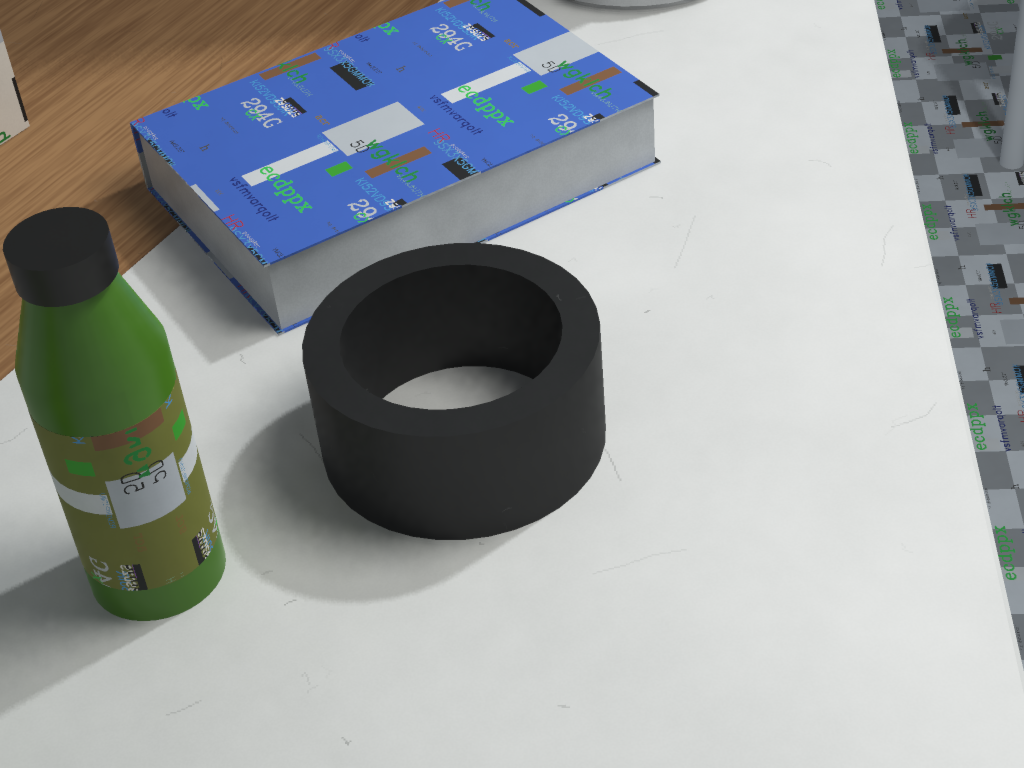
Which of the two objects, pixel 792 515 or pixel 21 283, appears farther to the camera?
pixel 792 515

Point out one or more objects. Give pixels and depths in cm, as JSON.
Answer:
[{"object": "bottle", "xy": [111, 420], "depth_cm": 51.5}]

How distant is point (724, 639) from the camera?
1.801ft

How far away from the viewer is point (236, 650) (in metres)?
0.56

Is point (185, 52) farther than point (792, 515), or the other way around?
point (185, 52)

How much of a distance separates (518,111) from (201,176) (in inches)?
5.16

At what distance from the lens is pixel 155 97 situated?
2.671ft

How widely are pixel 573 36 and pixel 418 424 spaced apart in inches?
10.34

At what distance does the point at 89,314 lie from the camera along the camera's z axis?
0.50m

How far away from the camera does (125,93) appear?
819 millimetres

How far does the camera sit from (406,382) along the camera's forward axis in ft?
2.14

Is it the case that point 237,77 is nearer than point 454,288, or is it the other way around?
point 454,288

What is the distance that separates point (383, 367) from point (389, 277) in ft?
0.12

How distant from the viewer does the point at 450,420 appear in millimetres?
563

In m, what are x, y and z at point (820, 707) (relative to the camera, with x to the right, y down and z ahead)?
(0.093, 0.097, 0.527)

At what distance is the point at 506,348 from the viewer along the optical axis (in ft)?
2.12

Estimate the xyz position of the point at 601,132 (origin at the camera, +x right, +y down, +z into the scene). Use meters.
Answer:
(0.037, -0.103, 0.717)
